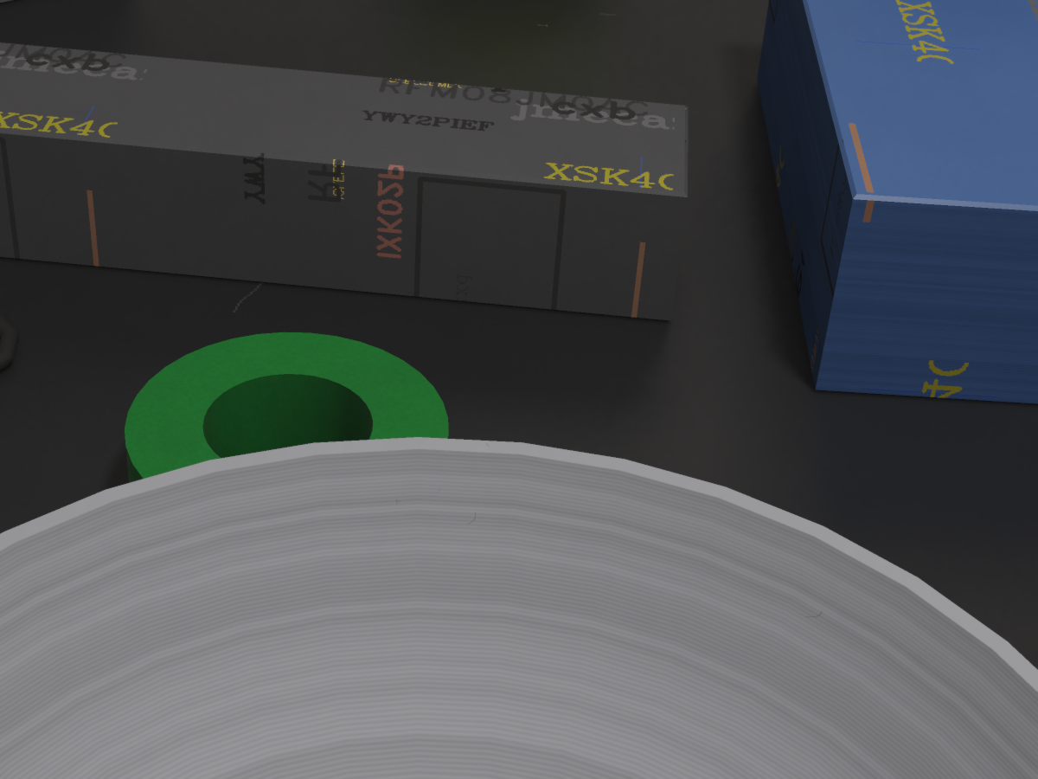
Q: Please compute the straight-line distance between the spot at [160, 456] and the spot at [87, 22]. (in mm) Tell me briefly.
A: 228 millimetres or so.
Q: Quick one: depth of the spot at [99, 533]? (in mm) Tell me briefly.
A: Roughly 264 millimetres.
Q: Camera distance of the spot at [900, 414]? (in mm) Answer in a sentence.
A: It's 387 millimetres away.
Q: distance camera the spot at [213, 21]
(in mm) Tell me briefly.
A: Approximately 522 millimetres.
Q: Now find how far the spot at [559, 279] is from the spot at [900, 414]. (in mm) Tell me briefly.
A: approx 81 millimetres
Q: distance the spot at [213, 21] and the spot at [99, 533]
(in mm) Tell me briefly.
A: About 290 millimetres apart.
